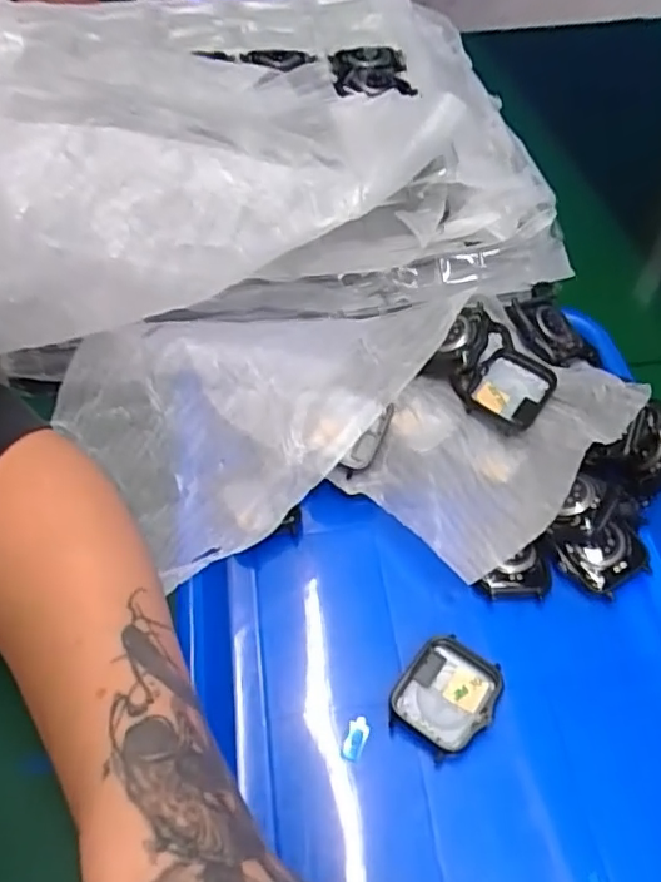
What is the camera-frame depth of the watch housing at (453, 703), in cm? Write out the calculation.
Edges: (479, 655), (420, 738)
Actual size across the line of sight ≈ 4.4 cm
Apparent size = √((479 − 420)² + (738 − 655)²) = 102 px
Focal length ≈ 700 px
Depth = focal length × actual size ÷ apparent size = 700 × 4.4 ÷ 102 = 30.2 cm
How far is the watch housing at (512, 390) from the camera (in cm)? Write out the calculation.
Edges: (460, 373), (535, 421)
Actual size across the line of sight ≈ 4.7 cm
Apparent size = √((535 − 460)² + (421 − 373)²) = 89 px
Depth = focal length × actual size ÷ apparent size = 700 × 4.7 ÷ 89 = 37.0 cm
